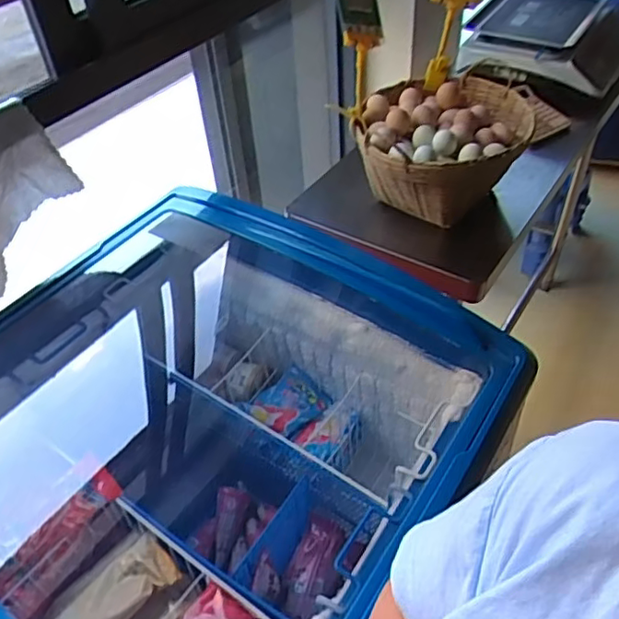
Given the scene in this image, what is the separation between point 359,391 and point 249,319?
0.231m

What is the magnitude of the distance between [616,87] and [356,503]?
101.2 centimetres

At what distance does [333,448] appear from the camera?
1.017 meters

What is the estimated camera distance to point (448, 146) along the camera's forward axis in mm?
922

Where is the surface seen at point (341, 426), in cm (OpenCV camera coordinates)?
(5.6, 20.5, 108.0)

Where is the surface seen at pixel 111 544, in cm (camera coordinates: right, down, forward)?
(-27.7, 33.0, 85.9)

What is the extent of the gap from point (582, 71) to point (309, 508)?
986mm

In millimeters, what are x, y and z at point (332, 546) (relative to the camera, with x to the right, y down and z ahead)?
(33, 345, 893)

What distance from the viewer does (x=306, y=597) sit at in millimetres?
864

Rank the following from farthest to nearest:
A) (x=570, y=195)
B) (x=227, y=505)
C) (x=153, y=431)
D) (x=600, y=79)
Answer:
1. (x=570, y=195)
2. (x=600, y=79)
3. (x=153, y=431)
4. (x=227, y=505)

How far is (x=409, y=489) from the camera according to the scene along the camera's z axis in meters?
0.747

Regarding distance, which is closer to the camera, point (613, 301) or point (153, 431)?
point (153, 431)

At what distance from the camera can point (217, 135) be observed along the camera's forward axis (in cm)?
181.4

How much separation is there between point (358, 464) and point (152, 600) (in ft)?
1.463

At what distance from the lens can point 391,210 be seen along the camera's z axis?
1.092 metres

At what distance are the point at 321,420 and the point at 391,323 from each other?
25.6 cm

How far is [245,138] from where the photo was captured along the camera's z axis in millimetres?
1872

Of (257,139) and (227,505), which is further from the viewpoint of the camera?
(257,139)

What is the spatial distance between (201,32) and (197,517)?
0.851 metres

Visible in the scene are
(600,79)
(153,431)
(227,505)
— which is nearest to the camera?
(227,505)

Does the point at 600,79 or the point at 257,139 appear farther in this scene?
the point at 257,139

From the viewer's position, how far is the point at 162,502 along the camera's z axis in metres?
1.055

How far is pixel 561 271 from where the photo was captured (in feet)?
6.436
